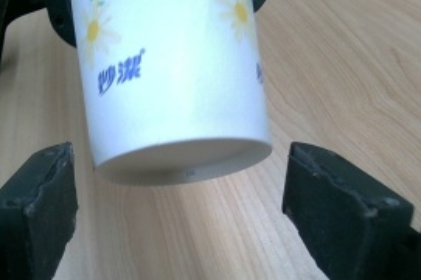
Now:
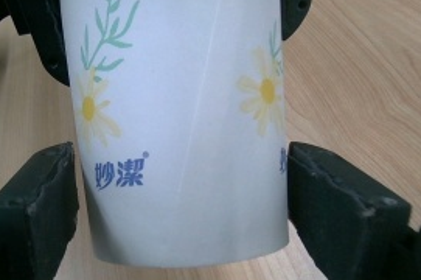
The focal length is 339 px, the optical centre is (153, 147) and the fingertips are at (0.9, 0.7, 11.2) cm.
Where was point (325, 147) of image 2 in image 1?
[322, 143]
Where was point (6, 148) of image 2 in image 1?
[19, 140]
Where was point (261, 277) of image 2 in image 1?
[254, 253]
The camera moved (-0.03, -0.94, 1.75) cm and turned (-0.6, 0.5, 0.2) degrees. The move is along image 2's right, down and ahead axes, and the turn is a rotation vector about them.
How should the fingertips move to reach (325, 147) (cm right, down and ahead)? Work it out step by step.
Match in image 1: (322, 143)
Lens distortion: small
Corrected for the turn = (322, 143) rotated by (0.6, -0.5, -0.2) degrees = (318, 139)
Parallax in y = 139 - 147 = -8 px, too small to triangulate
Depth by eye ~ 21.4 cm
Right of the camera = (x - centre x) * depth / focal length = (325 - 153) * 21.4 / 339 = 10.9 cm
Down from the camera = (y - centre y) * depth / focal length = (147 - 147) * 21.4 / 339 = 0.0 cm
Offset = (right, down, depth) - fingertips = (10.9, 0.0, 21.4) - (0.9, 0.7, 11.2) = (10.0, -0.7, 10.2) cm
Would closing now pinch that exact spot? no
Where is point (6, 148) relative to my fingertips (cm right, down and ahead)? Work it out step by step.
Match in image 1: (19, 140)
Lens distortion: small
Corrected for the turn = (19, 140) rotated by (0.6, -0.5, -0.2) degrees = (16, 137)
Parallax in y = 137 - 148 = -11 px
Pixels from centre = 137 - 147 = -10 px
Depth = (focal length * move down - pixels from centre * move ahead) / parallax = (339 * (-0.94) - (-10) * 1.75) / (-11) = (-318.66 - (-17.5)) / (-11) = -301.16 / (-11) = 27.4 cm
Right of the camera = (x - centre x) * depth / focal length = (6 - 153) * 27.4 / 339 = -11.9 cm
Down from the camera = (y - centre y) * depth / focal length = (148 - 147) * 27.4 / 339 = 0.1 cm
Offset = (right, down, depth) - fingertips = (-11.9, 0.1, 27.4) - (0.9, 0.7, 11.2) = (-12.8, -0.6, 16.2) cm
Would closing now pinch that exact spot? no
